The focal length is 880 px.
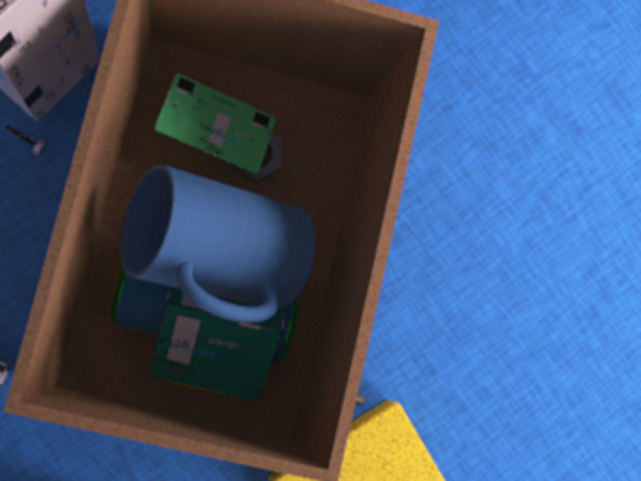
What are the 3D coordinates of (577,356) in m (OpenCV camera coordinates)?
(0.215, 0.097, 0.742)

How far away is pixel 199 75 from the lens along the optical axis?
712mm

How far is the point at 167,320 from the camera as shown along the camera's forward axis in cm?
62.3

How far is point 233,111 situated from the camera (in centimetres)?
68.9

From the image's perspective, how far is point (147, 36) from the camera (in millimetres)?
680

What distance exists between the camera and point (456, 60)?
75.3cm

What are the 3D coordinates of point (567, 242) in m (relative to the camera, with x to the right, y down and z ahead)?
(0.209, 0.001, 0.751)

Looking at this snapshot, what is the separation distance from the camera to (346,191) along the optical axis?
2.367ft

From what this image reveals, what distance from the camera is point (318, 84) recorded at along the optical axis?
728 mm

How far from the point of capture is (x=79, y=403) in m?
0.575

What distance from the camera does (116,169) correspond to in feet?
2.273
